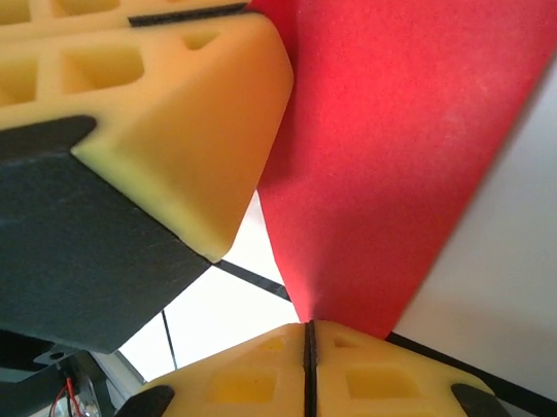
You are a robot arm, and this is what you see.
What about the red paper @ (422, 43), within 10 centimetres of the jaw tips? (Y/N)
Y
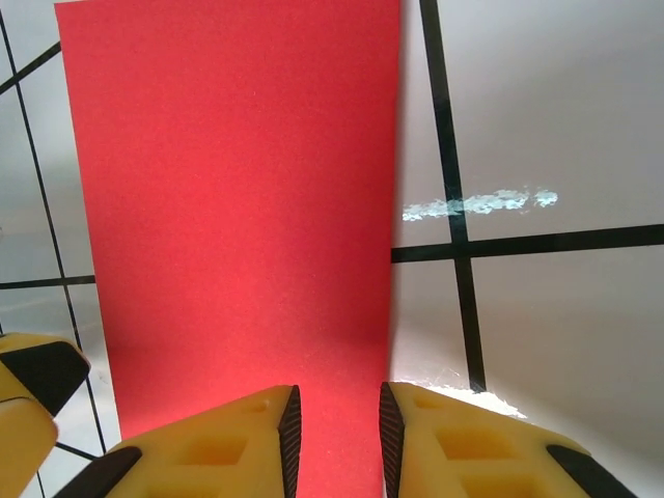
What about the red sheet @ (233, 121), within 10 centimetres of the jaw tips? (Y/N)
Y
